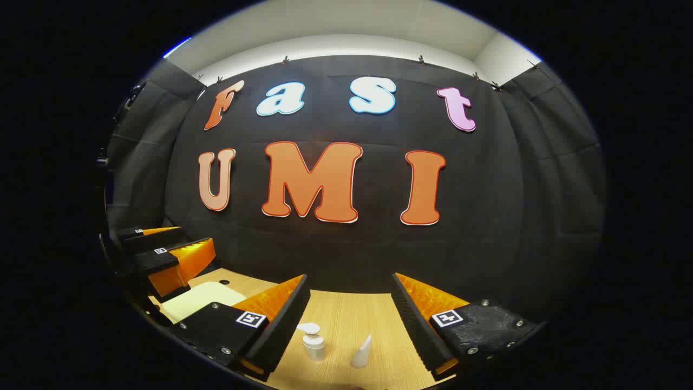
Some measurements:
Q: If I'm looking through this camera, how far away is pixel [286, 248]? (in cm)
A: roughly 60.9 cm
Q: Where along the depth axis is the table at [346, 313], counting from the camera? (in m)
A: roughly 0.497 m
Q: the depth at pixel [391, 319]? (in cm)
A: roughly 45.3 cm
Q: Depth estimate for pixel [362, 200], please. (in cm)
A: roughly 57.4 cm
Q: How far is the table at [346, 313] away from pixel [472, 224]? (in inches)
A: roughly 24.6 in
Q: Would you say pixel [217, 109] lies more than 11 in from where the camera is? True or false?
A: true
